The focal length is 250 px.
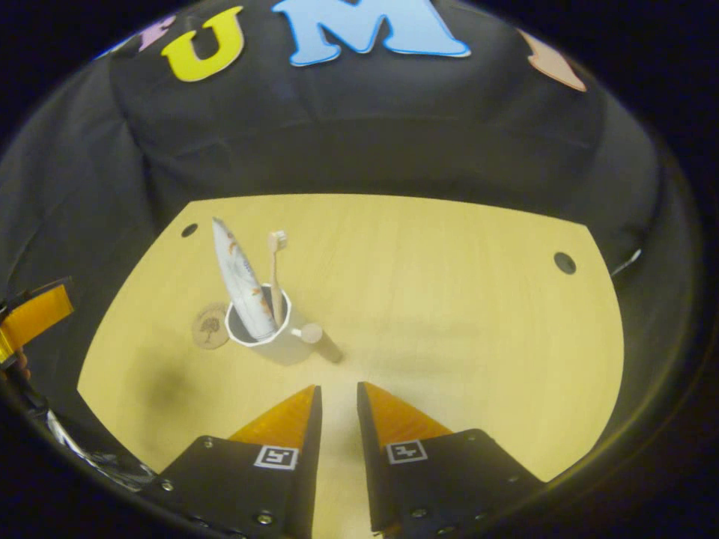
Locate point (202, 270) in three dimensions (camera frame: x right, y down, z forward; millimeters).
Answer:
(-318, 1, 414)

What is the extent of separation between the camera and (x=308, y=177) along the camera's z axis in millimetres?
565

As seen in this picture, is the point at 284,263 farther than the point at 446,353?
Yes

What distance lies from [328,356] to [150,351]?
14.04 inches

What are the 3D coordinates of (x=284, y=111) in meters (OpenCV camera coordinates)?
(-0.156, -0.409, 0.409)

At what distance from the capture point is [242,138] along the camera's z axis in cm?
47.5

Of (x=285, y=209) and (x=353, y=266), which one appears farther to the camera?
(x=285, y=209)

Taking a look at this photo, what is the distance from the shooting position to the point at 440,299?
32.4cm

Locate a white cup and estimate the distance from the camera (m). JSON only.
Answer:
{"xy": [273, 342], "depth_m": 0.210}

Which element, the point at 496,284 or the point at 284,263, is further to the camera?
the point at 284,263

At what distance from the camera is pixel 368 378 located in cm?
26.1

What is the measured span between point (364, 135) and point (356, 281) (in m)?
0.36

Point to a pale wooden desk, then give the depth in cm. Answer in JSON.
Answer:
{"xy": [422, 300], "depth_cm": 32.7}

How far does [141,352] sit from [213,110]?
670 millimetres

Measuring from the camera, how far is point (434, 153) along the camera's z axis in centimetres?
44.6

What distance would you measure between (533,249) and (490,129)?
28.6cm

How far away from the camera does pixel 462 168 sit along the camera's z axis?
0.46 metres

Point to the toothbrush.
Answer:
[275,272]

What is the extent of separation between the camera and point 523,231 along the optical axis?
39.7 cm

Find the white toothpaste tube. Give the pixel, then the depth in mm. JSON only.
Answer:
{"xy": [239, 272], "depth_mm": 195}

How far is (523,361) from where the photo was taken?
239mm
